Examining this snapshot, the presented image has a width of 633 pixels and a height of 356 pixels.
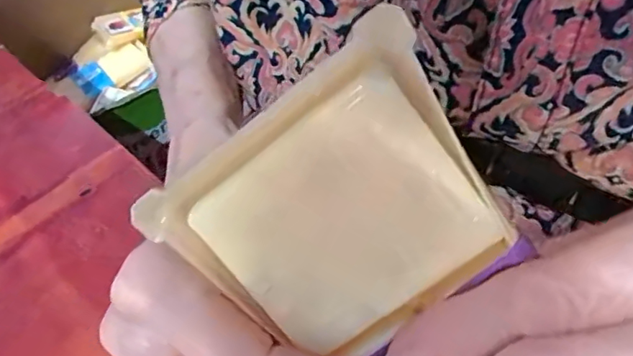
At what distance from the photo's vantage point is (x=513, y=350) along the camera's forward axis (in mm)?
114

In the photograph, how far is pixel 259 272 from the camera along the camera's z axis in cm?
13.3

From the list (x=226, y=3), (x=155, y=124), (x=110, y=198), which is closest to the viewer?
(x=226, y=3)

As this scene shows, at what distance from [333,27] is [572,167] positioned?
0.099 m

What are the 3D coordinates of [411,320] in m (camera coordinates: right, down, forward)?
(0.024, 0.036, 0.135)

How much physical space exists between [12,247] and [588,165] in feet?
0.872

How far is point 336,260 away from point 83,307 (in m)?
0.164

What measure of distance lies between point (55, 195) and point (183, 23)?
118mm

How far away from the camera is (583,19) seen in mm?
150

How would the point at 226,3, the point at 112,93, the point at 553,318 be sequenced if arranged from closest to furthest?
the point at 553,318
the point at 226,3
the point at 112,93

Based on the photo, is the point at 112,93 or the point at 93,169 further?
the point at 112,93

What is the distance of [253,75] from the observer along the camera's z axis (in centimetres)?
24.6

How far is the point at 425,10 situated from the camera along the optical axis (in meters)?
0.165

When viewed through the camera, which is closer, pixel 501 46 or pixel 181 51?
pixel 501 46

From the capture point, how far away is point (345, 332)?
5.44 inches

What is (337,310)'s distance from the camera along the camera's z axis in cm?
13.6

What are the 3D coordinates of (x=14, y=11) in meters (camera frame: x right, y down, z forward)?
(-0.408, -0.225, 0.704)

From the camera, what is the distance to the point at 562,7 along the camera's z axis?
0.150 meters

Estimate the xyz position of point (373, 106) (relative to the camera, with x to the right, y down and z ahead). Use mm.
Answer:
(13, -17, 124)

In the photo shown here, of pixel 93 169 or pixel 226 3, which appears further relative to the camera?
pixel 93 169

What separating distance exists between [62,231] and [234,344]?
18.1 cm

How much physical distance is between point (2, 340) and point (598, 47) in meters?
0.261

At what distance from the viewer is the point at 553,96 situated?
0.164m
